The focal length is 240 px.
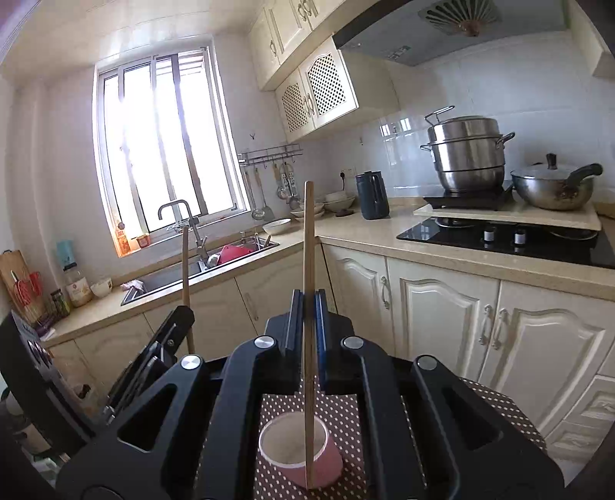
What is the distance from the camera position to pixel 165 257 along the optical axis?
1268 mm

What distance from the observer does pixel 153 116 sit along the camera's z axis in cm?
120.0

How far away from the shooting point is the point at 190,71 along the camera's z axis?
127.4cm

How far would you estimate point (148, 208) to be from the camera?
1276mm

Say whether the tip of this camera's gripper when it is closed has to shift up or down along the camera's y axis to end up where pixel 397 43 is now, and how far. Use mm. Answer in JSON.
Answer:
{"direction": "up", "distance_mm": 812}

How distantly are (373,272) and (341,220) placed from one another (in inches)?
19.94

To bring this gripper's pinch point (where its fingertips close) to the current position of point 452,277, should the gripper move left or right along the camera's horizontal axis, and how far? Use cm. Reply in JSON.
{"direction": "right", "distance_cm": 39.9}

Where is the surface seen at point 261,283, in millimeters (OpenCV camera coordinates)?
(-208, 201, 1004)

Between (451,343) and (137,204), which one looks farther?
(137,204)

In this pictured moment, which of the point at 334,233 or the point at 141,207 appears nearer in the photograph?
the point at 334,233

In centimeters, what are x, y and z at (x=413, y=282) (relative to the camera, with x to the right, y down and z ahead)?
(33.9, 15.0, 71.2)

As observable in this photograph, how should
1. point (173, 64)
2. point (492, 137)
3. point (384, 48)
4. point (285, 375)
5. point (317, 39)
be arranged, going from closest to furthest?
point (285, 375) < point (492, 137) < point (384, 48) < point (317, 39) < point (173, 64)

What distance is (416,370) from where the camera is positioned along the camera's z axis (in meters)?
0.06

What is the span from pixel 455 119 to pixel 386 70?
2.253 ft

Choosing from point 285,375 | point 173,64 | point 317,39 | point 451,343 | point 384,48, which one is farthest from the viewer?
point 173,64

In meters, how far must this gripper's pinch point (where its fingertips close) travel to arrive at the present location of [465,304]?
0.62

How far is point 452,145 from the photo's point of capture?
2.009 feet

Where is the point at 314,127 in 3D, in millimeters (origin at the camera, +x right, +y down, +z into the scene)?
(31, -646, 1294)

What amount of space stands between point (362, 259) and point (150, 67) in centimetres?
190.6

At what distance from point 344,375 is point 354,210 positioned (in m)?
1.46

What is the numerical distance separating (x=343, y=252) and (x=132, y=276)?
1259 millimetres

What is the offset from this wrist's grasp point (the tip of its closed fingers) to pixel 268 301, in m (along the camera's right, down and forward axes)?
(-0.183, 0.252, 0.898)

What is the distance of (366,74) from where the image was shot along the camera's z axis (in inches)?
37.11

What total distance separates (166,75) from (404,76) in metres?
1.59

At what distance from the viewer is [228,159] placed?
148.7 cm

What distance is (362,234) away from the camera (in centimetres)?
97.5
